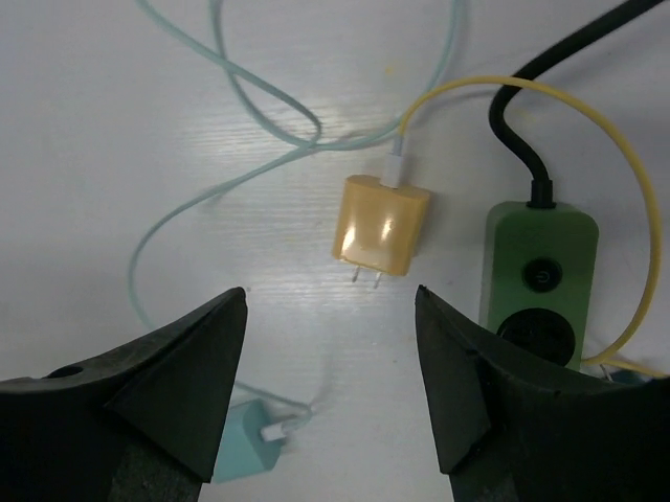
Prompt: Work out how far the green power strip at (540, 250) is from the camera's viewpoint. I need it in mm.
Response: It's about 193 millimetres away.

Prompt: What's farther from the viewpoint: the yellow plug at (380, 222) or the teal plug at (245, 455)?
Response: My answer is the teal plug.

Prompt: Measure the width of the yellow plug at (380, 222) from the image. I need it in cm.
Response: I'd say 4.1 centimetres.

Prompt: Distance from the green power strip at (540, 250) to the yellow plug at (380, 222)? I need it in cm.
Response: Approximately 7.7 centimetres.

